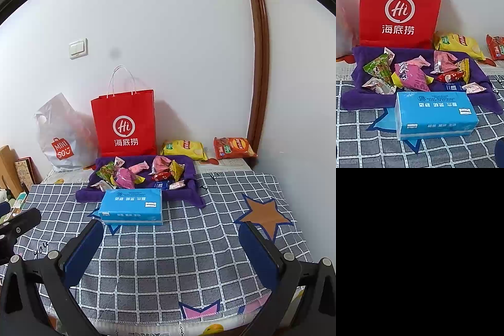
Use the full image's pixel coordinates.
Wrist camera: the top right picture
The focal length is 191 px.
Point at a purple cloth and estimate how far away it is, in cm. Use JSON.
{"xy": [369, 97], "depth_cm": 39.4}
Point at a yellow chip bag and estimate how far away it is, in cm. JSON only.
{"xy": [459, 45], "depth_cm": 64.3}
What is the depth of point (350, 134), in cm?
35.5
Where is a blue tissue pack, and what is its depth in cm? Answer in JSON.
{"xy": [434, 115], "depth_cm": 35.2}
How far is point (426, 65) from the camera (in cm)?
54.2
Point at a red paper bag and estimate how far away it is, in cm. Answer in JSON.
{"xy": [402, 7], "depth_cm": 50.8}
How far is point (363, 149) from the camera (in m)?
0.335
